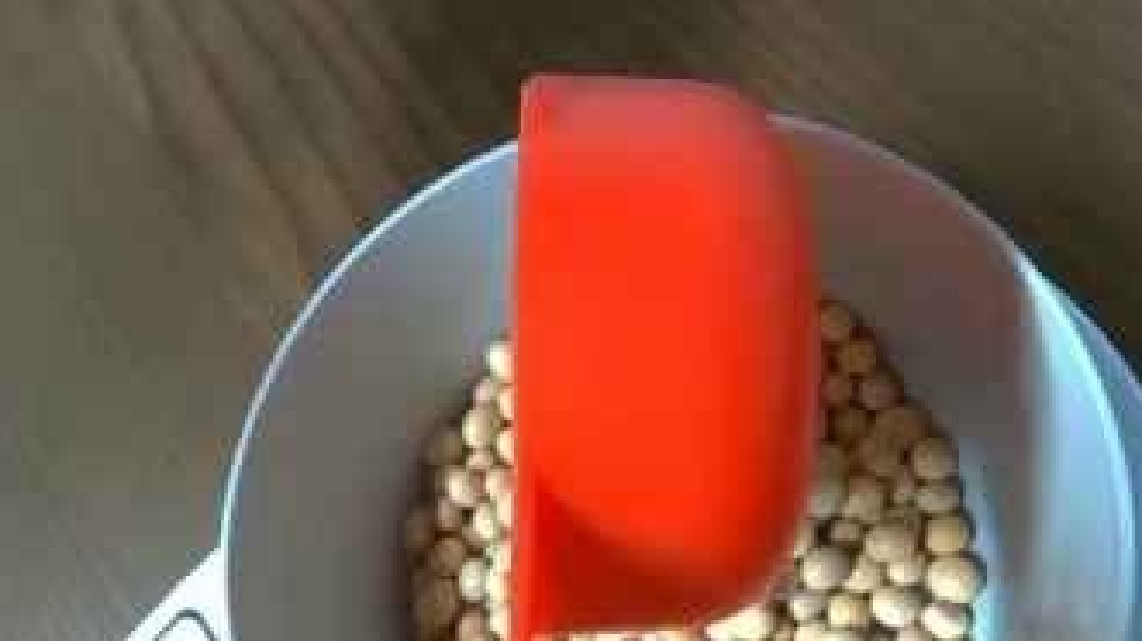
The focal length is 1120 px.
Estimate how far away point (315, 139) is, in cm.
28.4
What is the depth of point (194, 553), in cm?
26.4
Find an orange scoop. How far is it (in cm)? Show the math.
Pixel: (667, 242)
Edges: (516, 461), (810, 466)
Size in the image = √((810 − 516)² + (466 − 461)²) = 294 px
True size ≈ 2.8 cm
Distance from the camera = focal length × true size / size in the image = 1120 × 2.8 / 294 = 10.7 cm
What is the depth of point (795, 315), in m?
0.104
